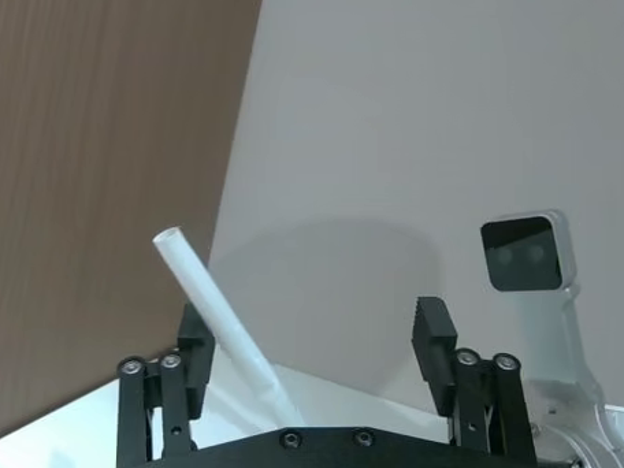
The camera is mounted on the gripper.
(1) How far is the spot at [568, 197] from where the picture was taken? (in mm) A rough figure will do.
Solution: 659 millimeters
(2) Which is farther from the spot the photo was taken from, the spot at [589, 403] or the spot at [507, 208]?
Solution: the spot at [507, 208]
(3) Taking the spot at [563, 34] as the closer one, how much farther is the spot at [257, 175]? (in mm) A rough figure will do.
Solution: 109 millimeters
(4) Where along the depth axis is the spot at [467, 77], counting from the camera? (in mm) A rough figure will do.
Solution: 675 millimeters
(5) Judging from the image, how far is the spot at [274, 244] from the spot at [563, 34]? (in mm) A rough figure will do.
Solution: 451 millimeters
